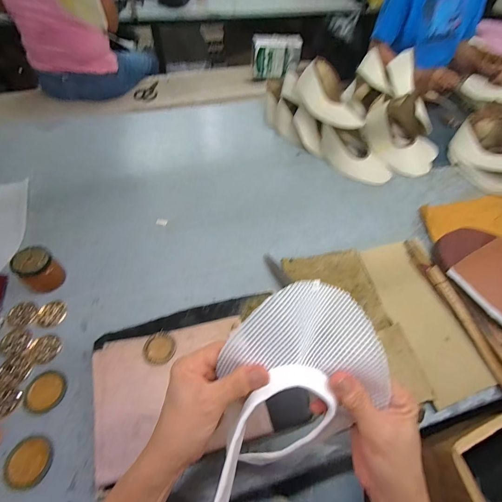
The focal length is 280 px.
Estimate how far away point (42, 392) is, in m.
0.424
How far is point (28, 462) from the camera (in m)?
0.373
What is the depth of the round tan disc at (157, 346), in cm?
42.8
